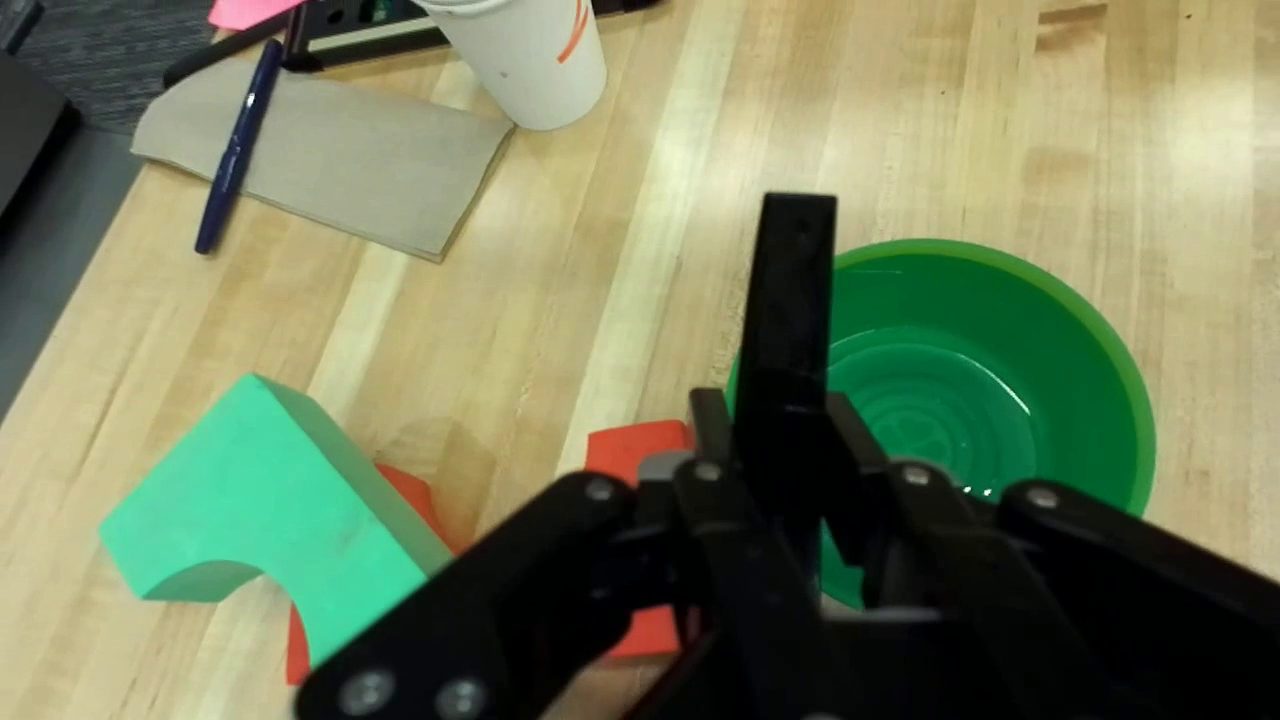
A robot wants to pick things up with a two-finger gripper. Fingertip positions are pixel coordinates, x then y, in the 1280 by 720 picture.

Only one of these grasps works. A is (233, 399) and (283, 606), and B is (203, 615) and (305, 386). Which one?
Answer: B

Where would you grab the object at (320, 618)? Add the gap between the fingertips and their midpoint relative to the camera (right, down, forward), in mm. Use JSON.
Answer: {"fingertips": [[256, 607], [332, 387]], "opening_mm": 84, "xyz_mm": [-130, 50, 276]}

